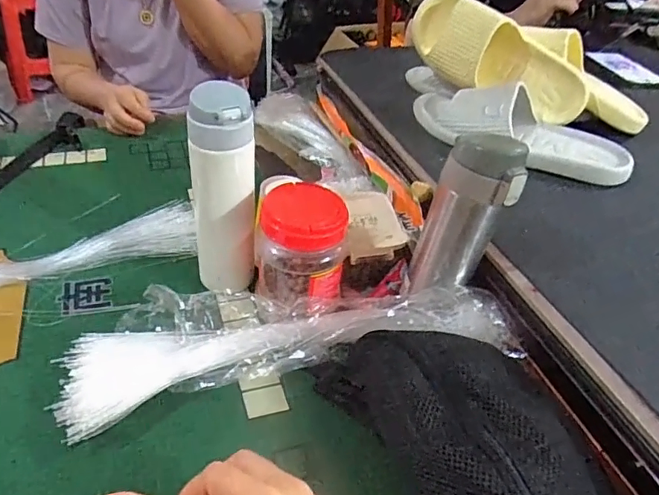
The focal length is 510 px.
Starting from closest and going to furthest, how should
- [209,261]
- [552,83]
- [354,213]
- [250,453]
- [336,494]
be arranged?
1. [250,453]
2. [336,494]
3. [209,261]
4. [354,213]
5. [552,83]

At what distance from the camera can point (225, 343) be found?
48.4 cm

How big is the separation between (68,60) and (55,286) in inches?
27.40

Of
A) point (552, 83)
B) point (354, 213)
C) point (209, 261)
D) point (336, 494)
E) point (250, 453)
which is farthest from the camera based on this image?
point (552, 83)

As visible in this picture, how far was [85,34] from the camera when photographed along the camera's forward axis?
1.026m

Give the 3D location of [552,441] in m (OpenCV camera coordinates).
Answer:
(0.164, 0.143, 0.389)

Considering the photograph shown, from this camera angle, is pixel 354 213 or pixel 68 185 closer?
pixel 354 213

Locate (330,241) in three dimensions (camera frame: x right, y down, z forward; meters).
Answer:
(0.000, -0.006, 0.492)

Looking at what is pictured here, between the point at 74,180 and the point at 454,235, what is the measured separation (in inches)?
22.34

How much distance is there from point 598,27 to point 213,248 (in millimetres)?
1051

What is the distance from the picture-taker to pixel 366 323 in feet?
1.620

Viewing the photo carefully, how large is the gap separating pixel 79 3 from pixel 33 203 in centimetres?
52.2

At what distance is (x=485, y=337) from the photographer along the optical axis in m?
0.488

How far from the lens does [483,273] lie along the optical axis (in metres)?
0.531

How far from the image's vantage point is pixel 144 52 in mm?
1016

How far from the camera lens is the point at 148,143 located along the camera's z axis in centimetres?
85.6

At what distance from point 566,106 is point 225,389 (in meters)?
0.594

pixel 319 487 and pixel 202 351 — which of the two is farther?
pixel 202 351

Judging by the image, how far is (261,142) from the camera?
88.0cm

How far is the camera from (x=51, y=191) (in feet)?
2.346

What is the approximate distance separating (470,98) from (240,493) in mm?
586

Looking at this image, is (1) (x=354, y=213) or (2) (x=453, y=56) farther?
(2) (x=453, y=56)

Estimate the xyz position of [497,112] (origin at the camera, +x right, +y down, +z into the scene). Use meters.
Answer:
(0.212, -0.171, 0.665)
